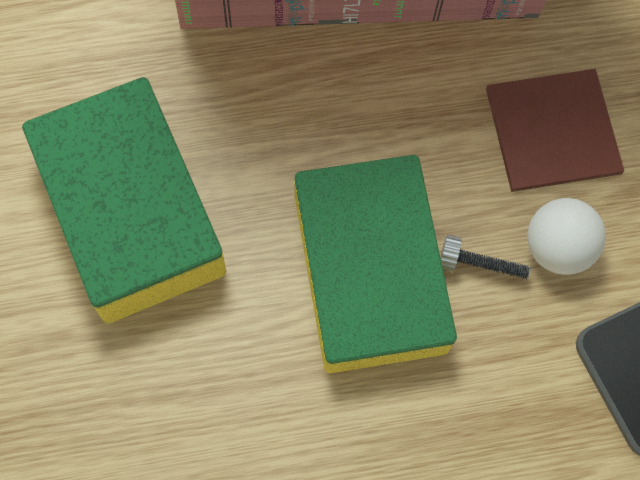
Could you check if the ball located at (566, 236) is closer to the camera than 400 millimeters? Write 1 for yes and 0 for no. 0
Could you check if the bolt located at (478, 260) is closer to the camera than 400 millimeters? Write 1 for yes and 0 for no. 0
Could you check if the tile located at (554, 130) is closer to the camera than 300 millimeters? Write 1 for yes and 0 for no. 0
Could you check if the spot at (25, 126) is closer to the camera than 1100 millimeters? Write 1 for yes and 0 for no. 1
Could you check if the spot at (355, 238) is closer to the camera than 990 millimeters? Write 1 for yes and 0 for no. 1
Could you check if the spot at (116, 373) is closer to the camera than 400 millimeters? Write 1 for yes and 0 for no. 0
